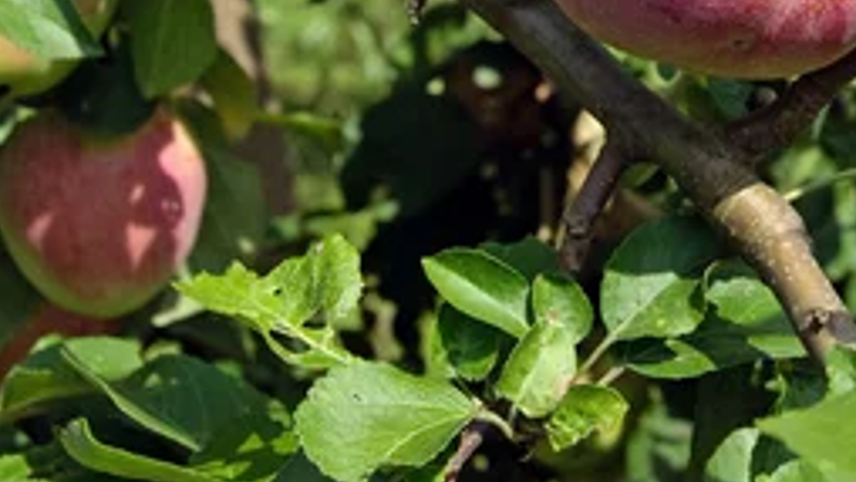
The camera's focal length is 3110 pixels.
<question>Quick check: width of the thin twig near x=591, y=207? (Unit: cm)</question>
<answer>0.7 cm</answer>
